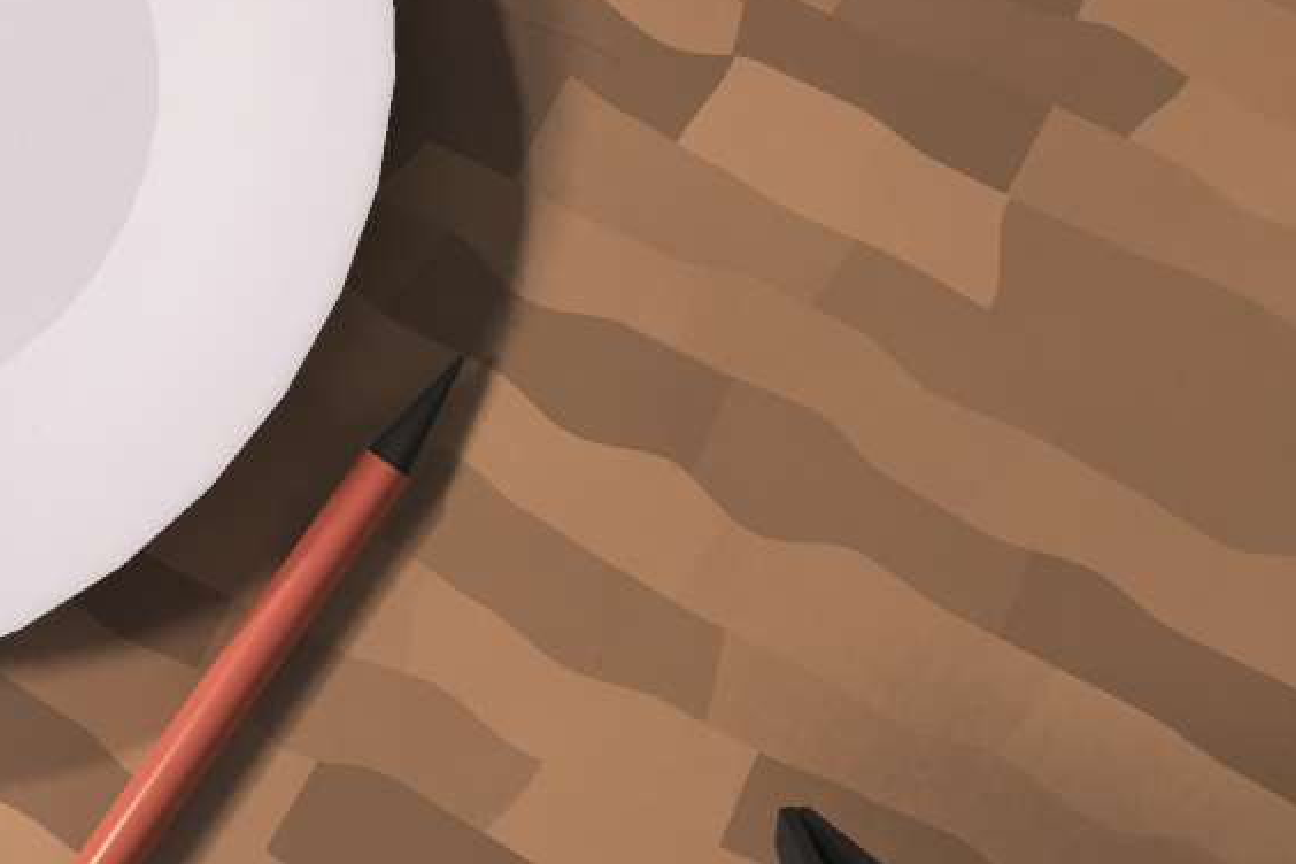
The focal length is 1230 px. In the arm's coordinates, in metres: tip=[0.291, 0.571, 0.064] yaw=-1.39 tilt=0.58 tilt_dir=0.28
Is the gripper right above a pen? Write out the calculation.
Pen: at (224, 697)
Going straight down, the gripper lands at: (426, 715)
Error right in the image ~ -0.034 m
Error up in the image ~ 0.005 m
Image right, in the arm's axes = (cos(yaw), sin(yaw)) = (cos(-1.39), sin(-1.39)) = (0.180, -0.984)
Image up, in the arm's axes = (-sin(yaw), cos(yaw)) = (0.984, 0.180)
Move = error right * image right + error up * image up = -0.034 * (0.180, -0.984) + 0.005 * (0.984, 0.180) = (-0.001, 0.034) m
New position = tip + move = (0.291, 0.571) + (-0.001, 0.034) = (0.290, 0.605) m
Distance to move = sqrt((-0.001)**2 + 0.034**2) = 0.034 m
Lined up (within 0.02 m)? 0.034 >= 0.02, so no
